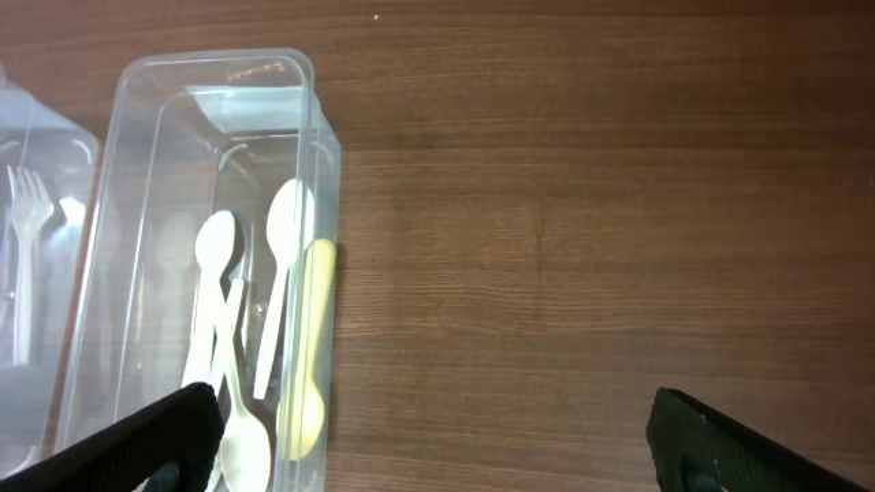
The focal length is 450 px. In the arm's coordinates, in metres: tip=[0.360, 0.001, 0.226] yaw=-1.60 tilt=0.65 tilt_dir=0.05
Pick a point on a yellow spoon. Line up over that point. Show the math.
Yellow spoon: at (305, 421)
Going straight down, the gripper lands at: (453, 363)
Error right in the image: about -0.104 m
Error up in the image: about -0.040 m
Image right, in the arm's axes = (cos(yaw), sin(yaw)) = (cos(-1.60), sin(-1.60)) = (-0.029, -1.000)
Image up, in the arm's axes = (-sin(yaw), cos(yaw)) = (1.000, -0.029)
Move = error right * image right + error up * image up = -0.104 * (-0.029, -1.000) + (-0.040) * (1.000, -0.029) = (-0.037, 0.105) m
Goal = tip + move = (0.360, 0.001) + (-0.037, 0.105) = (0.323, 0.106) m
Length of the move = sqrt((-0.037)^2 + 0.105^2) = 0.111 m
Lined up before the move (within 0.02 m)? 0.111 >= 0.02, so no
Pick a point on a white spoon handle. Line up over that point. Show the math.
White spoon handle: at (265, 366)
Going straight down, the gripper lands at: (453, 363)
Error right in the image: about -0.142 m
Error up in the image: about -0.004 m
Image right, in the arm's axes = (cos(yaw), sin(yaw)) = (cos(-1.60), sin(-1.60)) = (-0.029, -1.000)
Image up, in the arm's axes = (-sin(yaw), cos(yaw)) = (1.000, -0.029)
Move = error right * image right + error up * image up = -0.142 * (-0.029, -1.000) + (-0.004) * (1.000, -0.029) = (0.000, 0.142) m
Goal = tip + move = (0.360, 0.001) + (0.000, 0.142) = (0.360, 0.143) m
Length of the move = sqrt(0.000^2 + 0.142^2) = 0.142 m
Lined up before the move (within 0.02 m)? 0.142 >= 0.02, so no
